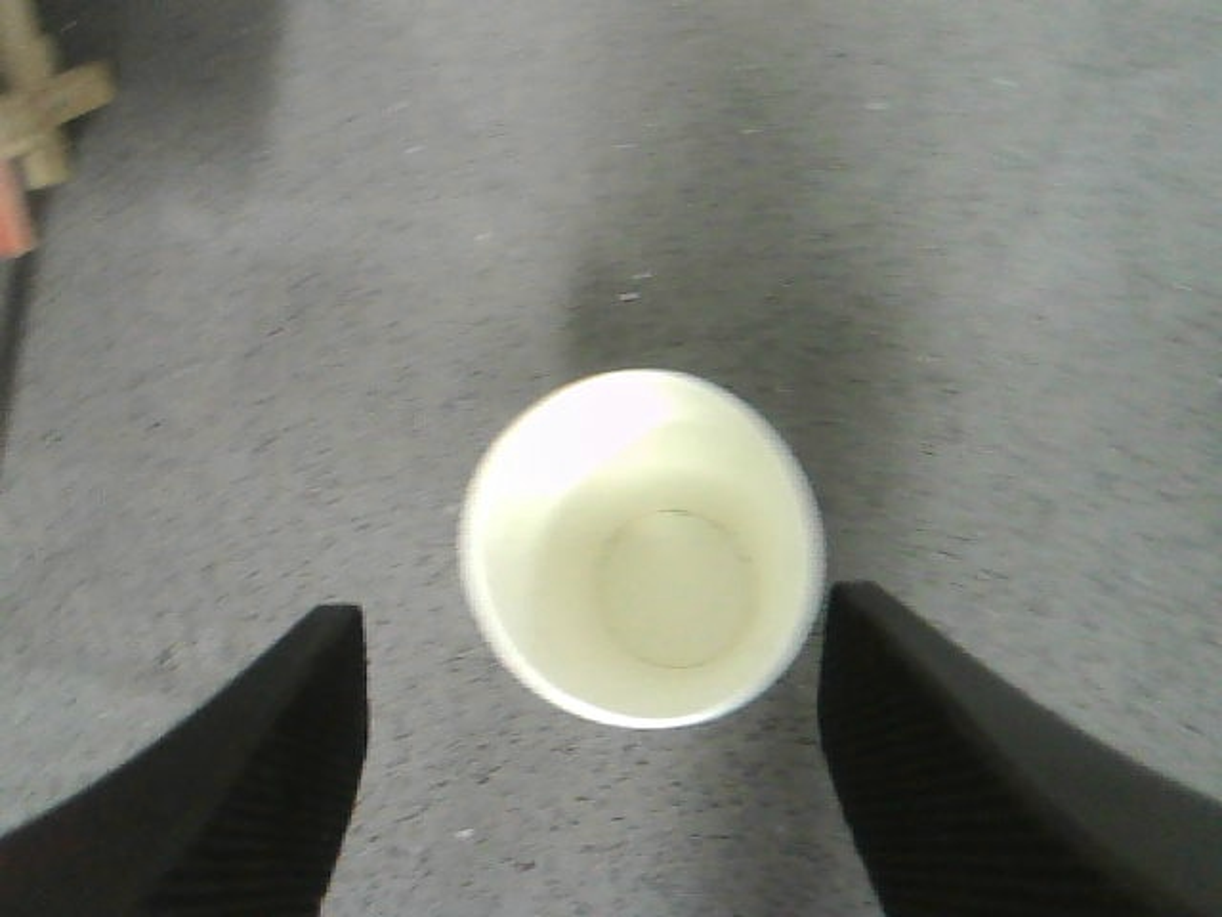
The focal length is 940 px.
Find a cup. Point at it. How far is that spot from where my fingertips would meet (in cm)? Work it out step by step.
Where the fingertips would meet: at (592, 655), depth ≈ 12.0 cm
Cup: at (642, 564), depth ≈ 36.1 cm
Forward = object depth - fingertip depth = 36.1 - 12.0 = 24.1 cm
Right of the fingertips ≈ 2.0 cm
Down from the fingertips ≈ 2.6 cm
Straight-line distance = √(forward² + right² + down²) = √(24.1² + 2.0² + 2.6²) = 24.3 cm
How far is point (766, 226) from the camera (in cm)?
39.4
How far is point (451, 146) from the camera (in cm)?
43.1
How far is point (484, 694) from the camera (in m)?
0.357
